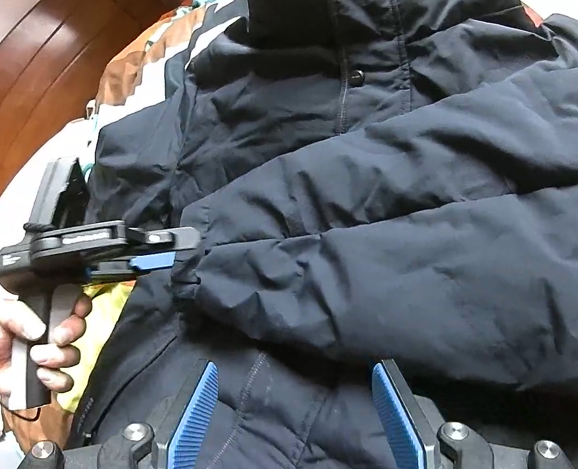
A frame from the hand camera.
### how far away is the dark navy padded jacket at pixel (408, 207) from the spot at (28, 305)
Looks like 26 cm.

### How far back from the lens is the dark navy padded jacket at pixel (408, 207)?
It's 16 cm away.

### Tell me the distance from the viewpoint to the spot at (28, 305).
Close to 19 cm.

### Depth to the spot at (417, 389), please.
Its depth is about 15 cm.

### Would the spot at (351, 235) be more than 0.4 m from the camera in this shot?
no

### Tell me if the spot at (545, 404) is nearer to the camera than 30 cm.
yes

